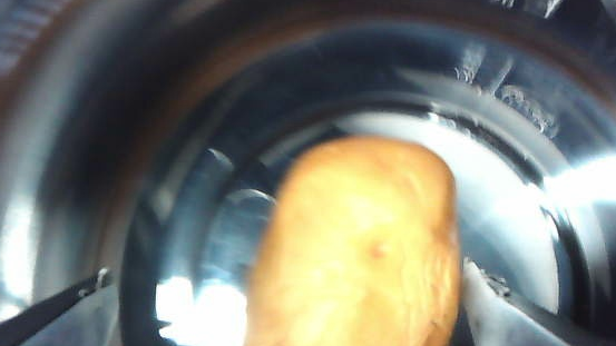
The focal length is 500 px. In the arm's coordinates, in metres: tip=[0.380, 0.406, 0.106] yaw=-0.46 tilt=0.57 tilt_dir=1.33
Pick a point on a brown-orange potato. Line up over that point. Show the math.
Brown-orange potato: pixel (358, 278)
Spot straight below the gripper: (293, 284)
Offset right in the picture ≈ 0.017 m
Offset up in the picture ≈ 0.002 m
Picture right, in the arm's axes = (cos(yaw), sin(yaw)) = (cos(-0.46), sin(-0.46)) = (0.896, -0.444)
Picture up, in the arm's axes = (-sin(yaw), cos(yaw)) = (0.444, 0.896)
Move = offset right × picture right + offset up × picture up = 0.017 × (0.896, -0.444) + 0.002 × (0.444, 0.896) = (0.016, -0.006) m
Target = tip + move = (0.380, 0.406) + (0.016, -0.006) = (0.396, 0.400) m
Distance to move = √(0.016² + (-0.006)²) = 0.017 m
Already lined up (within 0.02 m)? 0.017 < 0.02, so yes
